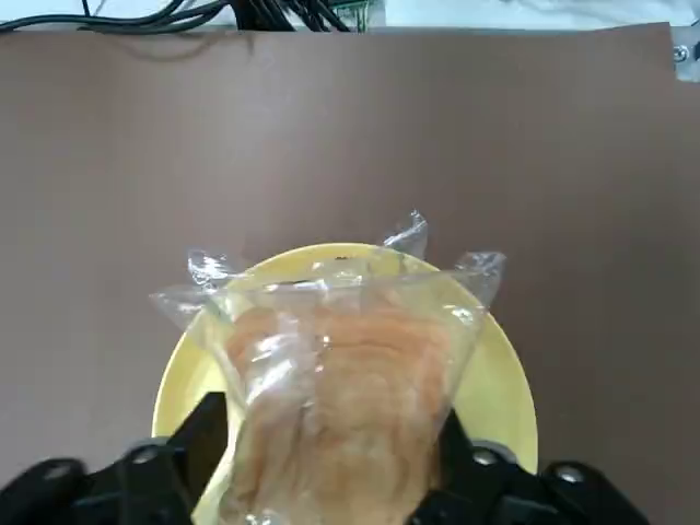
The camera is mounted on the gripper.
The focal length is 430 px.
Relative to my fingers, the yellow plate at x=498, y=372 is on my right.
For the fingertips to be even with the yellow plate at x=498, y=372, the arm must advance 2.4 inches.
